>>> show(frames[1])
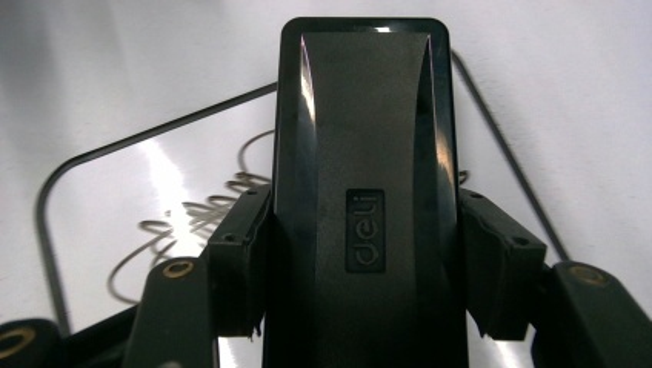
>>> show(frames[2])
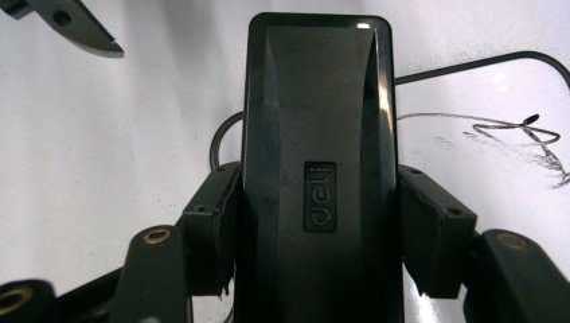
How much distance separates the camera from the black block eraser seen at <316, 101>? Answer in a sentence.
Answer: Judging by eye, the black block eraser seen at <316, 101> is 3.3 in from the camera.
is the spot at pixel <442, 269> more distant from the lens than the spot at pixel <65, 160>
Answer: Nope
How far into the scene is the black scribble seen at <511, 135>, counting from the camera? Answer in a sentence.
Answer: The estimated depth of the black scribble seen at <511, 135> from the camera is 5.0 in.
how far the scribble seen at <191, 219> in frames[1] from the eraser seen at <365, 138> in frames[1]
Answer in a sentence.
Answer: In the real scene, the scribble seen at <191, 219> in frames[1] and the eraser seen at <365, 138> in frames[1] are separated by 2.8 in, point to point.
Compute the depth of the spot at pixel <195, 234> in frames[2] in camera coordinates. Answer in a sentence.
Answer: Along the camera's viewing axis, the spot at pixel <195, 234> in frames[2] is 2.5 in out.
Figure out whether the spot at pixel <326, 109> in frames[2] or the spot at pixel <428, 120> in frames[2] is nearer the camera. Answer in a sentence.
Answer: Between the spot at pixel <428, 120> in frames[2] and the spot at pixel <326, 109> in frames[2], the one closer to the camera is the spot at pixel <326, 109> in frames[2].
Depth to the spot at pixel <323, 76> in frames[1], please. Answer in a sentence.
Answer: The range from the camera to the spot at pixel <323, 76> in frames[1] is 3.3 in.
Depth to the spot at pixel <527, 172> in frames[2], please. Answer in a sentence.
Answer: The range from the camera to the spot at pixel <527, 172> in frames[2] is 4.9 in.
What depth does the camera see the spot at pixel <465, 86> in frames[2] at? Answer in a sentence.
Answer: In camera coordinates, the spot at pixel <465, 86> in frames[2] has a depth of 5.2 in.
